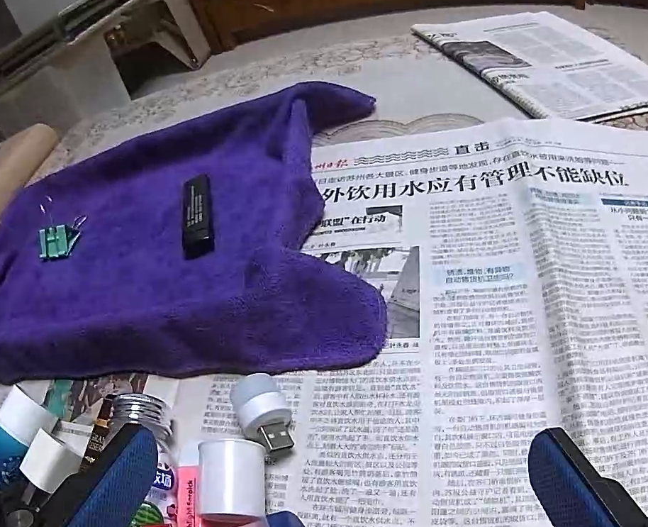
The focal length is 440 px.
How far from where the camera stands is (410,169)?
0.938 ft

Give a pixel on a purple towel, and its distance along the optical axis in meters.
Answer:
(152, 288), 0.268 meters

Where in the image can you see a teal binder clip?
(56, 240)

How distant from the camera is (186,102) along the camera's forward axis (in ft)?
1.605

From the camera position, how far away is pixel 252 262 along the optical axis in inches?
8.29

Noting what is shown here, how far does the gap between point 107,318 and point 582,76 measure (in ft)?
1.378

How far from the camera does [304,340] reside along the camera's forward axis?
0.669ft

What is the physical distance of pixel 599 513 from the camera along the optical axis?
0.064m

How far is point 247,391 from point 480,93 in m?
0.304

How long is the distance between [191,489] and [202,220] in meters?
0.172

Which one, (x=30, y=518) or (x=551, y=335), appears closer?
(x=30, y=518)

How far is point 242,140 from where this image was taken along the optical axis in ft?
1.139

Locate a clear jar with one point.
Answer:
(148, 501)

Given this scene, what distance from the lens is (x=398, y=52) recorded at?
43.3cm

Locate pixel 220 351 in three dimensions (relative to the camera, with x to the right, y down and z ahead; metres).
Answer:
(-0.050, 0.042, 0.205)

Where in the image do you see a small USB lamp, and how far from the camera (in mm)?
[265,409], 172 mm

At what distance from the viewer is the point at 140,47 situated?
2030mm

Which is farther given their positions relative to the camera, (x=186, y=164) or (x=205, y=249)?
(x=186, y=164)

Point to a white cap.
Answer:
(231, 476)

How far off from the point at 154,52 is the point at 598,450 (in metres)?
2.481

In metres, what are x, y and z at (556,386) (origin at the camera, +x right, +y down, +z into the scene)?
(0.100, 0.051, 0.163)

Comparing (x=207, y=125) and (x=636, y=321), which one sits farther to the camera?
(x=207, y=125)

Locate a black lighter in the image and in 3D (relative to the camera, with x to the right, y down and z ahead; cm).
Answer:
[198, 217], at (-8.4, -3.2, 28.5)
